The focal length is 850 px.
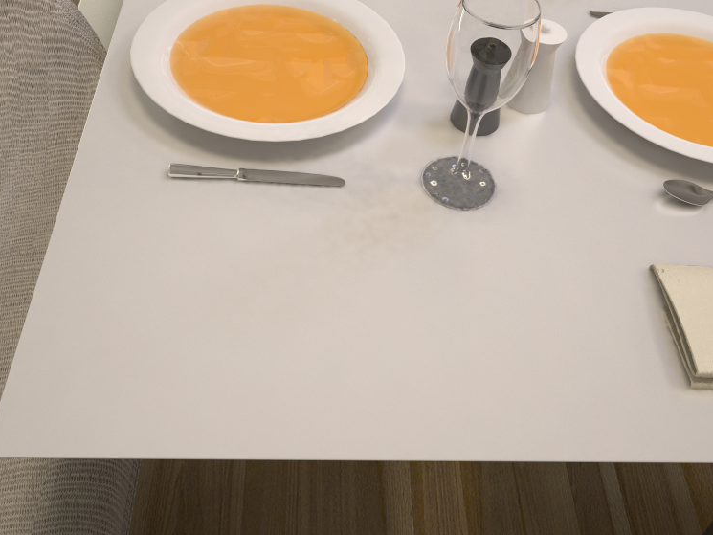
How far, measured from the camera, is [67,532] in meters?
0.90

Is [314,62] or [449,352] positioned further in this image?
[314,62]

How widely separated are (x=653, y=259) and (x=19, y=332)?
753 mm

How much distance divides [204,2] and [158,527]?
859mm

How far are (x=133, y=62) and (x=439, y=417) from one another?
53 cm

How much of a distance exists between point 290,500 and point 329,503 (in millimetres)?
67

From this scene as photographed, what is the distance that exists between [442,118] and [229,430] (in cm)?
46

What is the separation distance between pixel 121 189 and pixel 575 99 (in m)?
0.56

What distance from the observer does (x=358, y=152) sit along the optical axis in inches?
37.0

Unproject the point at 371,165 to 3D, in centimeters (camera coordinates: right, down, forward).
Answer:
(2, -11, 93)

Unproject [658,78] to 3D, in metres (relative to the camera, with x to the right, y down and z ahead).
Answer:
(0.39, -0.24, 1.05)

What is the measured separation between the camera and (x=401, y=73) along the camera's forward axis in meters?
0.99

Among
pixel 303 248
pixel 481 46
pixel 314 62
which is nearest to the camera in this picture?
pixel 481 46

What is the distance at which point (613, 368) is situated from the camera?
782mm

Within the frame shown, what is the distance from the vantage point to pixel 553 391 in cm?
76

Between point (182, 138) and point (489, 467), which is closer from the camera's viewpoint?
point (182, 138)

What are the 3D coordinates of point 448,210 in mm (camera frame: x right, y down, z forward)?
(97, -61, 895)

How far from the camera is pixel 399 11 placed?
3.70ft

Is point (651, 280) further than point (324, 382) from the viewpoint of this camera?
Yes

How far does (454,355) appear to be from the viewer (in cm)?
78

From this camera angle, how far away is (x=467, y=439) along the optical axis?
72cm

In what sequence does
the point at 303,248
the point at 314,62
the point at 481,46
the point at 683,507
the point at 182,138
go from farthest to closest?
the point at 683,507 > the point at 314,62 > the point at 182,138 > the point at 303,248 > the point at 481,46

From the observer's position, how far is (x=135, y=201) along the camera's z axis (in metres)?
0.87
